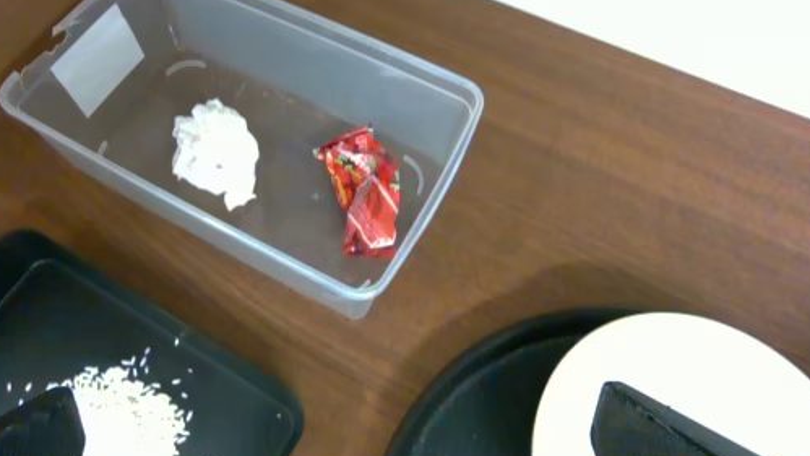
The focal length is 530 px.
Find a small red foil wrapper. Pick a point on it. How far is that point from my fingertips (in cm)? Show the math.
Where the fingertips would meet: pixel (338, 413), depth ≈ 9.5 cm
Small red foil wrapper: pixel (353, 154), depth ≈ 43.3 cm
Forward = object depth - fingertip depth = 43.3 - 9.5 = 33.8 cm
Right of the fingertips ≈ 0.9 cm
Down from the fingertips ≈ -9.3 cm
Straight-line distance = √(forward² + right² + down²) = √(33.8² + 0.9² + (-9.3)²) = 35.1 cm
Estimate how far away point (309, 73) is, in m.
0.461
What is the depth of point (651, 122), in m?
0.487
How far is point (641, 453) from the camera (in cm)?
8.0
